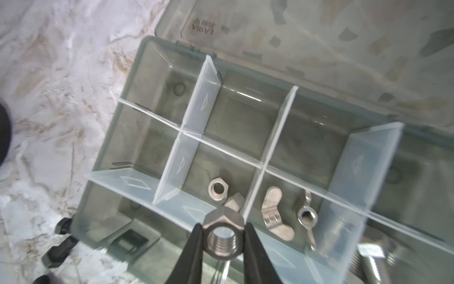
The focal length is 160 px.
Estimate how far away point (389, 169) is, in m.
0.153
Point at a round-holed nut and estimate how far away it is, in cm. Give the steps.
Location: (224, 249)
Endpoints: (203, 233), (243, 233)
Size in the image = 243 - 203 = 40 px
Physical size ≈ 2.2 cm
Distance = focal length * physical size / size in the image = 160 * 2.2 / 40 = 8.8 cm
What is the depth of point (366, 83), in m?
0.162
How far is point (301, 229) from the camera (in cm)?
16.2
